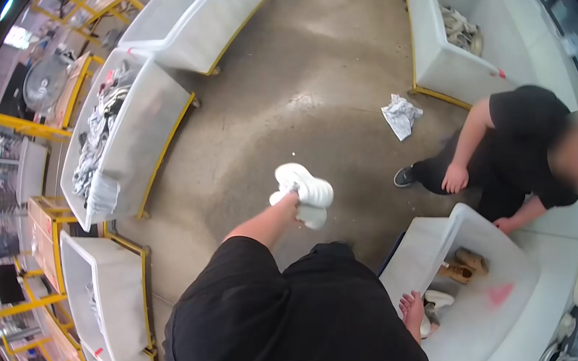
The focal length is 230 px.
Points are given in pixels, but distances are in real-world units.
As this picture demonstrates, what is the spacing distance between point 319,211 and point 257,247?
42.5 cm

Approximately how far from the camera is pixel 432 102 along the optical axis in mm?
1425

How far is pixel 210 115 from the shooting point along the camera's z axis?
180.4cm

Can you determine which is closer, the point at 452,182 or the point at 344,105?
the point at 452,182

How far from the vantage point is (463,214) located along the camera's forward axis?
0.668 m

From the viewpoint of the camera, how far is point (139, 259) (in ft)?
5.828

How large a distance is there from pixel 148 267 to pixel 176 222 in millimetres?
668

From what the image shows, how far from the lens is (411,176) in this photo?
4.608 ft

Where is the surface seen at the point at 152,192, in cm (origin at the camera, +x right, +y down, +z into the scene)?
(-128.9, 8.4, 184.9)

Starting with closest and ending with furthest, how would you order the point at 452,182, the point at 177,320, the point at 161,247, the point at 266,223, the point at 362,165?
the point at 177,320
the point at 266,223
the point at 452,182
the point at 362,165
the point at 161,247

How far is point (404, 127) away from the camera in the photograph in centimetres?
147.4

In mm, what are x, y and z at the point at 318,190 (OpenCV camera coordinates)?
(100, 32, 758)

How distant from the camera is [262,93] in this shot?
1.804m

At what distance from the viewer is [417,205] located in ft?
4.630

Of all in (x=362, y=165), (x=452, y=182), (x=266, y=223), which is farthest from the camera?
(x=362, y=165)

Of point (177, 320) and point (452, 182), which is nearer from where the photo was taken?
point (177, 320)

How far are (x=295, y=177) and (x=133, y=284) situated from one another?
211.0 cm

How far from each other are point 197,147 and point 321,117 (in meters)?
1.053

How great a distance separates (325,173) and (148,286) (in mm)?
2086

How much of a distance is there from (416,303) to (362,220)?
95.9 cm

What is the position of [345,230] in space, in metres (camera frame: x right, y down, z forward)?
(0.399, 0.352, 1.539)

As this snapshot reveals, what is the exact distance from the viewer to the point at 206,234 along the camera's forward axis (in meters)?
1.723
